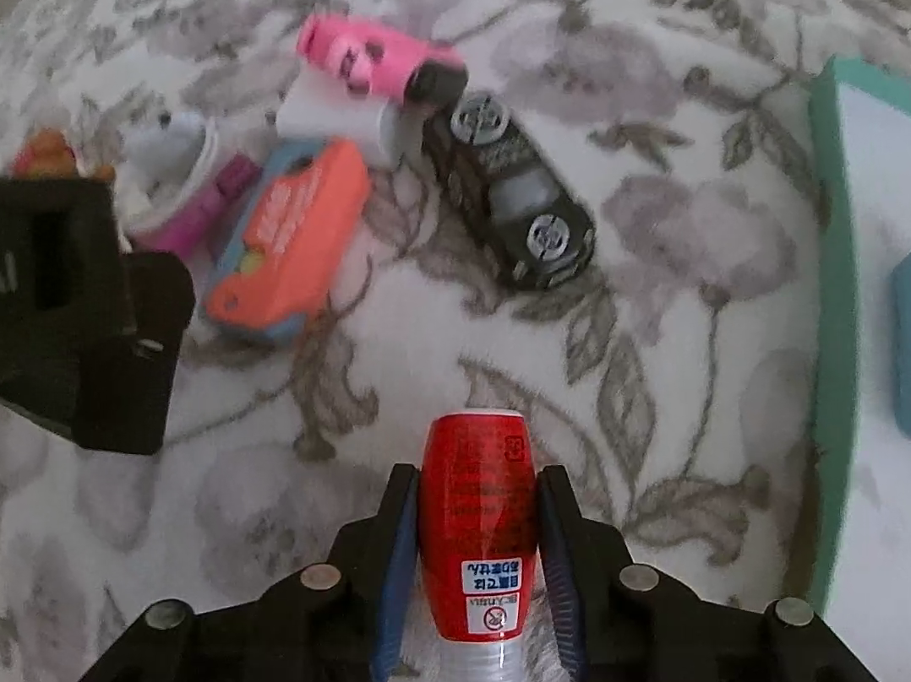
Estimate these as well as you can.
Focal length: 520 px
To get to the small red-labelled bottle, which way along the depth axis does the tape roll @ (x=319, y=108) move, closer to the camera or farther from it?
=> closer
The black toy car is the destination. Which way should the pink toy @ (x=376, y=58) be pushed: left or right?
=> right
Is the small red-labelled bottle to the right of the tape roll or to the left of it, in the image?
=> right
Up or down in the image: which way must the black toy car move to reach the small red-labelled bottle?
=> down
